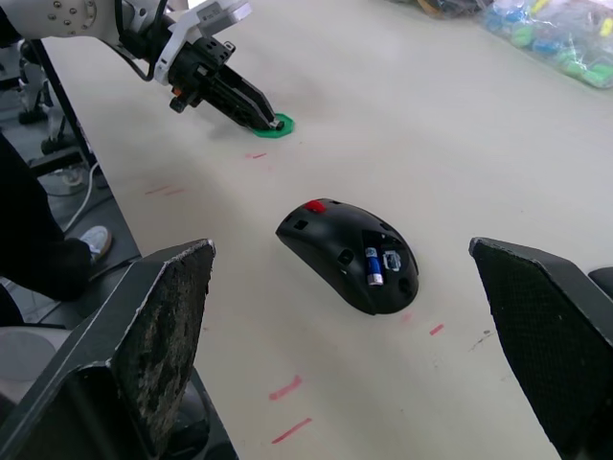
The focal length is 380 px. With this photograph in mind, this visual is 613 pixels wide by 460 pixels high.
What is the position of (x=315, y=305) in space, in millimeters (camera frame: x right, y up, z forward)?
(7, -53, 251)

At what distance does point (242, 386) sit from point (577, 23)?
0.638 metres

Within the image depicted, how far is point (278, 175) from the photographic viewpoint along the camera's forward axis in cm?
34.3

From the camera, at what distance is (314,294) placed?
0.842 feet

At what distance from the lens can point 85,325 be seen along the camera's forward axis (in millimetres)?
60

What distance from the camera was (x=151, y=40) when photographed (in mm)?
340

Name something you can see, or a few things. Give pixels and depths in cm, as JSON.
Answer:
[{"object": "blue battery", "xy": [372, 267], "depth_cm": 22.4}]

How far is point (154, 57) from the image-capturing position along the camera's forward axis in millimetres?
348

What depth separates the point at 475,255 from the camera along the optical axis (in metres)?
0.103

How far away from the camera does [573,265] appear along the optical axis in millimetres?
73

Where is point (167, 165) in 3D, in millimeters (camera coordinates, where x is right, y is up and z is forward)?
(-130, 58, 350)

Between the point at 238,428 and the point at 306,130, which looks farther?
the point at 306,130

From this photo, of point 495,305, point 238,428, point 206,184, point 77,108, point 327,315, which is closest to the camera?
point 495,305

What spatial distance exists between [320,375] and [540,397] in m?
0.157

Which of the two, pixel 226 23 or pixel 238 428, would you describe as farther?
pixel 226 23

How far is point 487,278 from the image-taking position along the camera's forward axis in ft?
0.315

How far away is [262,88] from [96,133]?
0.649 ft

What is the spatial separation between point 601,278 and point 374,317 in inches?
6.71
